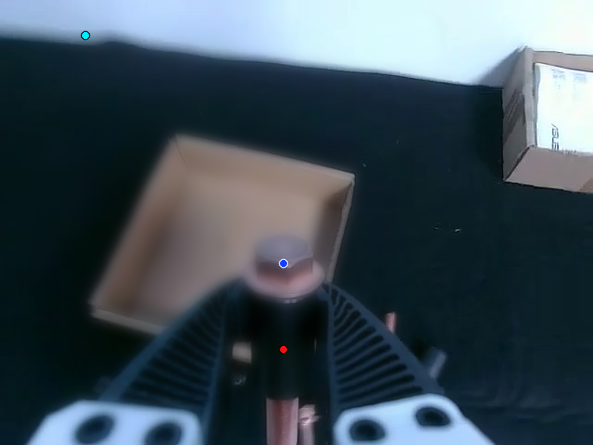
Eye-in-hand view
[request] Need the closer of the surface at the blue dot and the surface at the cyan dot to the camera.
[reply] surface at the blue dot
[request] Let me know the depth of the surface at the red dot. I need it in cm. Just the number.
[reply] 12.0
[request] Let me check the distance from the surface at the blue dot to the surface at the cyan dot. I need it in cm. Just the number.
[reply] 48.3
